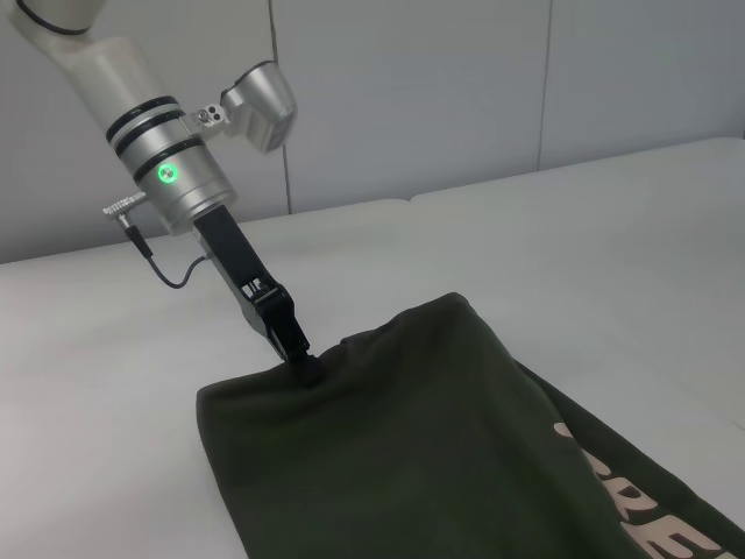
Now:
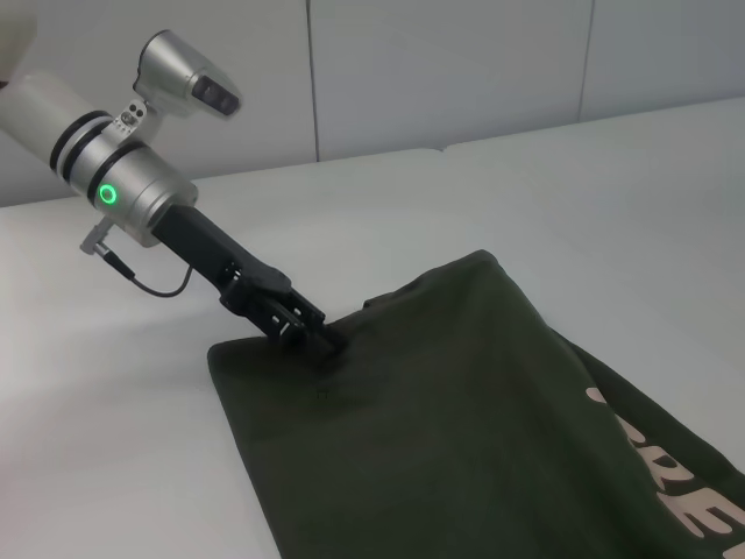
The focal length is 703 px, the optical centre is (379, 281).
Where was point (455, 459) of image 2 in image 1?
[433, 496]
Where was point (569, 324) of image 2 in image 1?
[536, 363]
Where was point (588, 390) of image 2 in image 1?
[555, 425]
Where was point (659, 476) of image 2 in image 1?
[623, 507]
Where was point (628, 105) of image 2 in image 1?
[584, 153]
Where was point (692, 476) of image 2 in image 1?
[655, 505]
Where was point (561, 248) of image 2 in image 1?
[526, 290]
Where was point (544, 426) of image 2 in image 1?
[516, 462]
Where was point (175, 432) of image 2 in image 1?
[159, 480]
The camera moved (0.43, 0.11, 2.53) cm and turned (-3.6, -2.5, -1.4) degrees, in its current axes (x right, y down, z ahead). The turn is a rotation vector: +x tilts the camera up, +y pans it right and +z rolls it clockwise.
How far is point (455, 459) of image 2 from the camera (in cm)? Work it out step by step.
Match in image 1: (433, 496)
Lens distortion: small
Without the rotation = (433, 496) rotated by (3.6, 2.5, 1.4) degrees = (458, 451)
Disparity in y = 451 - 459 = -8 px, too small to triangulate
Depth by eye ≈ 43.8 cm
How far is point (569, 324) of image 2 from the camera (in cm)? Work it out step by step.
Match in image 1: (536, 363)
Lens distortion: small
Without the rotation = (536, 363) rotated by (3.6, 2.5, 1.4) degrees = (566, 323)
Disparity in x = 566 - 569 = -3 px, too small to triangulate
Depth by eye ≈ 56.4 cm
